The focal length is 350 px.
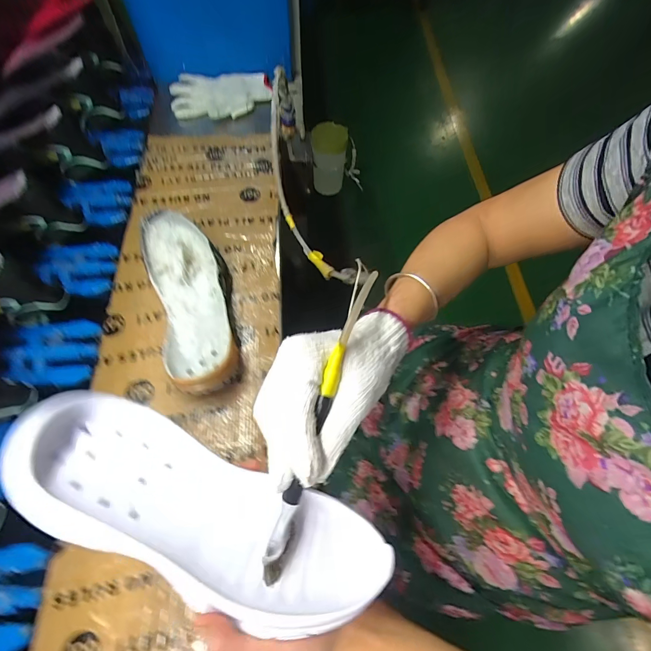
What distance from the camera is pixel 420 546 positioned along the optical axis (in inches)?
16.74

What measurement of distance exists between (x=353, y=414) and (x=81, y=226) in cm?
55.3

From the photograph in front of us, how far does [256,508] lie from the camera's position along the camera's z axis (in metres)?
0.262

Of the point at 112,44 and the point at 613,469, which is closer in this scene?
the point at 613,469

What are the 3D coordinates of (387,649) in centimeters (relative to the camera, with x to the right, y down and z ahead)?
(4.5, 23.4, 25.3)

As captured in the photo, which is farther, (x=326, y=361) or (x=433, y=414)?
(x=433, y=414)

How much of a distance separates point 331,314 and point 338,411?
107.0cm

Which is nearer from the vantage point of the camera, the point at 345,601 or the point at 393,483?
the point at 345,601

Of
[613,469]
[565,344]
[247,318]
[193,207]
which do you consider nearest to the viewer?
[613,469]

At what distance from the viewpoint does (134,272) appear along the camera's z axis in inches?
19.64

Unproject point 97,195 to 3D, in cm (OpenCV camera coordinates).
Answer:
(-39.8, -22.6, 61.2)

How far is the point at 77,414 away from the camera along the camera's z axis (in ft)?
0.787

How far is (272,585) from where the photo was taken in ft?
0.784

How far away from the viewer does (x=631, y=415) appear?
0.185 metres

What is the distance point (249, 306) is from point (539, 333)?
35.2 cm

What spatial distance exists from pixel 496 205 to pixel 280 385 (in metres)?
0.289

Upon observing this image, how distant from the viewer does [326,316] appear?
1310 mm

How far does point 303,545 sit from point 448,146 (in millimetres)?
2491

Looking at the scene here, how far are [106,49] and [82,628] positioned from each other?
3.059 feet

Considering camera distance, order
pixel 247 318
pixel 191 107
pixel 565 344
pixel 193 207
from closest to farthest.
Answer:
1. pixel 565 344
2. pixel 247 318
3. pixel 193 207
4. pixel 191 107

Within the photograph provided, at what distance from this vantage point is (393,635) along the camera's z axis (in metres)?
0.261

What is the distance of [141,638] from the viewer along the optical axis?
33.1 centimetres

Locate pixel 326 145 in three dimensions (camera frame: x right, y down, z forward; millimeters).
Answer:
(2, -371, 721)
